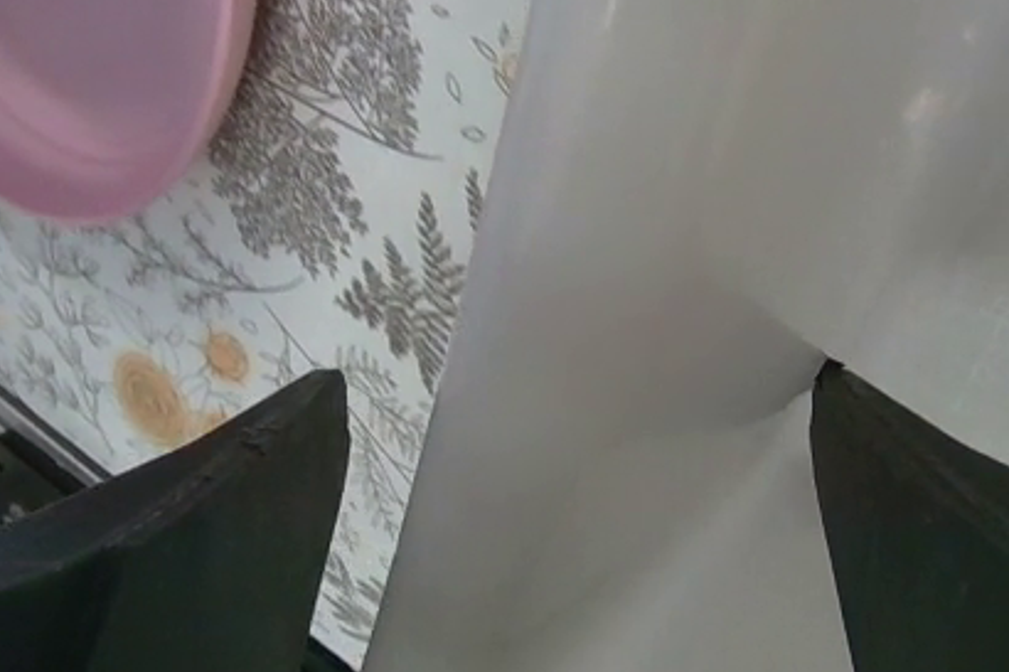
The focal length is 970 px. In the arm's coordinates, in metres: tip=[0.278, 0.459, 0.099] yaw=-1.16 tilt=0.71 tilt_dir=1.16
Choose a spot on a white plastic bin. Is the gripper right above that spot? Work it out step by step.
White plastic bin: at (906, 35)
Going straight down, the gripper lands at: (748, 254)
Offset right in the image ≈ 0.031 m
Offset up in the image ≈ 0.050 m
Image right, in the arm's axes = (cos(yaw), sin(yaw)) = (cos(-1.16), sin(-1.16)) = (0.399, -0.917)
Image up, in the arm's axes = (-sin(yaw), cos(yaw)) = (0.917, 0.399)
Move = offset right × image right + offset up × image up = 0.031 × (0.399, -0.917) + 0.050 × (0.917, 0.399) = (0.058, -0.008) m
Target = tip + move = (0.278, 0.459) + (0.058, -0.008) = (0.336, 0.451) m
Length of the move = √(0.058² + (-0.008)²) = 0.059 m
Lined up (within 0.02 m)? 0.059 ≥ 0.02, so no
